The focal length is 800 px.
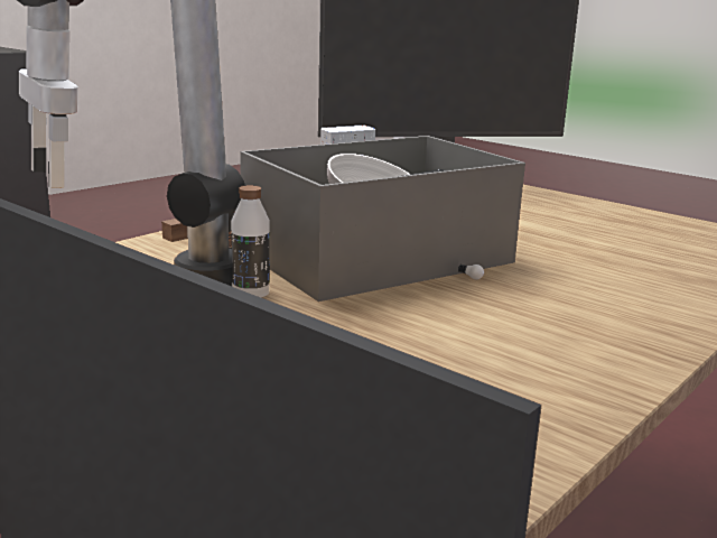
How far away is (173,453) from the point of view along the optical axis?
0.936m

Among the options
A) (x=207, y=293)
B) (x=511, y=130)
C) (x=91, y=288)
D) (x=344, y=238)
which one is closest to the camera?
(x=207, y=293)

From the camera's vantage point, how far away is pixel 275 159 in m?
1.335

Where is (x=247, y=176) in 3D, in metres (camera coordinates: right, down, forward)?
(-0.179, -0.149, 1.294)

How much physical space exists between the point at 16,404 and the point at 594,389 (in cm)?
82.5

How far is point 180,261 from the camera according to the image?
1191mm

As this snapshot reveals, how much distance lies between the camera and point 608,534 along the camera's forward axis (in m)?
1.800

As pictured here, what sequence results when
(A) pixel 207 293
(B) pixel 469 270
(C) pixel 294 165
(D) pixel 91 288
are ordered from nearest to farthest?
(A) pixel 207 293, (D) pixel 91 288, (B) pixel 469 270, (C) pixel 294 165

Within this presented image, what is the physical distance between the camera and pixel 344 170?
1.336 metres

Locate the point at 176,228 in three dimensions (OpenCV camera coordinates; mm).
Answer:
(-314, -71, 1389)

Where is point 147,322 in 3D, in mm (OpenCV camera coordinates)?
(-238, 60, 907)

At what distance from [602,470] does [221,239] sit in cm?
64.1

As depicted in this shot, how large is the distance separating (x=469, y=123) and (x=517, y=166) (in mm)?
540

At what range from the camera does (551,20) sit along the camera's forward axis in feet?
5.776

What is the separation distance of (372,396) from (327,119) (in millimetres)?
1121

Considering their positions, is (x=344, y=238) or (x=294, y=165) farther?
(x=294, y=165)

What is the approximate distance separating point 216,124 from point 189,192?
0.336 ft

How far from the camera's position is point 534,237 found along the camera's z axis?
1.493 metres

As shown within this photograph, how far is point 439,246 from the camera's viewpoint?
49.06 inches

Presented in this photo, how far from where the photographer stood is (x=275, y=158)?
1334mm

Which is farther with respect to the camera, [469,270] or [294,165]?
[294,165]

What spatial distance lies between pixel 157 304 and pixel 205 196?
0.934 feet

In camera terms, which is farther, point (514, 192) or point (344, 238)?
point (514, 192)
